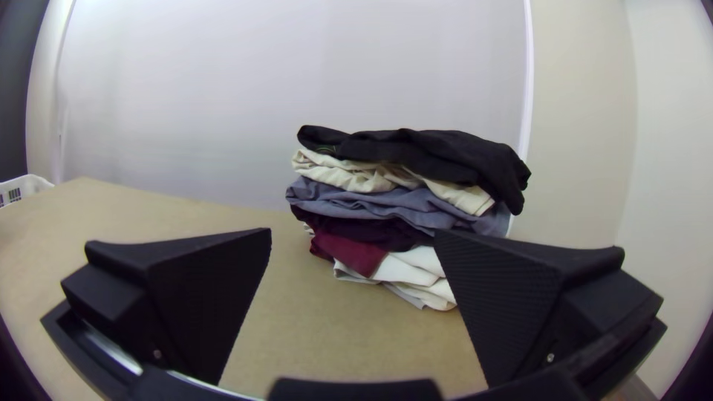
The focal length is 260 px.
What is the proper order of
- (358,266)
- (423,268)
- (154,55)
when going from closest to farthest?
(423,268)
(358,266)
(154,55)

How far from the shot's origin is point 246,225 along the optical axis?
18.04 inches

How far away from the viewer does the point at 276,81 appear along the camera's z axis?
0.587 meters

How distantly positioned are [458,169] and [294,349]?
0.250 meters

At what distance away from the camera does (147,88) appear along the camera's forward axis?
0.548m

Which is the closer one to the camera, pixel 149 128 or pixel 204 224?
pixel 204 224

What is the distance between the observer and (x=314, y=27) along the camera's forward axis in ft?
1.853

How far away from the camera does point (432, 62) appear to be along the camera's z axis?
1.979 feet

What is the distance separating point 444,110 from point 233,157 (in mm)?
567

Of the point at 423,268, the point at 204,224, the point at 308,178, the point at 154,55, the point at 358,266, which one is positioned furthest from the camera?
the point at 154,55

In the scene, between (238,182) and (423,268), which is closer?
(423,268)

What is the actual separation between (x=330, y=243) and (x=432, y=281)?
0.487 ft

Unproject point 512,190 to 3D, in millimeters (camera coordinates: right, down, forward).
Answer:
(173, 23, 247)

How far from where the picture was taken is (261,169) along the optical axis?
623mm

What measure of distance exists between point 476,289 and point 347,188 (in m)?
0.269

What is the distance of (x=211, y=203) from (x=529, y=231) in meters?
0.894

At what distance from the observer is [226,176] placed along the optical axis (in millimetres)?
618

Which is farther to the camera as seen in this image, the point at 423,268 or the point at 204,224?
the point at 204,224

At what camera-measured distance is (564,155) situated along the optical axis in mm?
546

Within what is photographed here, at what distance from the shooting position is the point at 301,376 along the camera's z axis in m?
0.165

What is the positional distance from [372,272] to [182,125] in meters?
0.631

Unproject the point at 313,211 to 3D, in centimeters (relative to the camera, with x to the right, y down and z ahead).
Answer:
(-6.1, 5.7, 35.0)

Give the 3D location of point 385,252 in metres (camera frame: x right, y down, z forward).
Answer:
(0.036, 0.105, 0.315)
